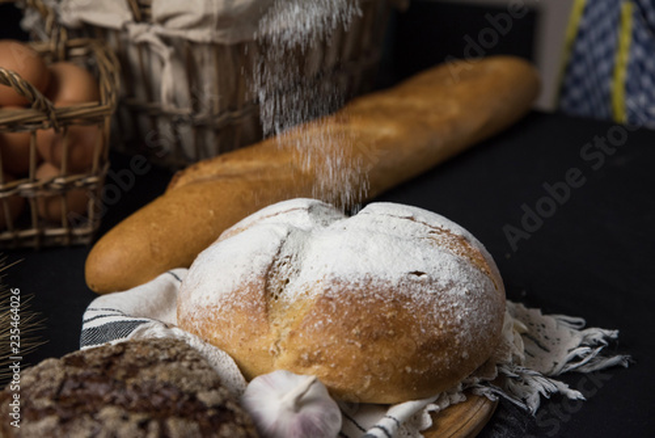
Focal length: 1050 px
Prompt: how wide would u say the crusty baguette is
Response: about 8.2 cm

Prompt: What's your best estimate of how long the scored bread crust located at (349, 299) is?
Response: about 19.2 cm

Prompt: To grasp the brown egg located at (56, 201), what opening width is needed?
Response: about 4.7 cm

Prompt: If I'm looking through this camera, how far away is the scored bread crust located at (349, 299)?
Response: about 61.4 cm

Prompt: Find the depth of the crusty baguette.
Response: about 85.4 cm

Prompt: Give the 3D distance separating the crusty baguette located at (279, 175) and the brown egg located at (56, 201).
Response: about 17.8 cm

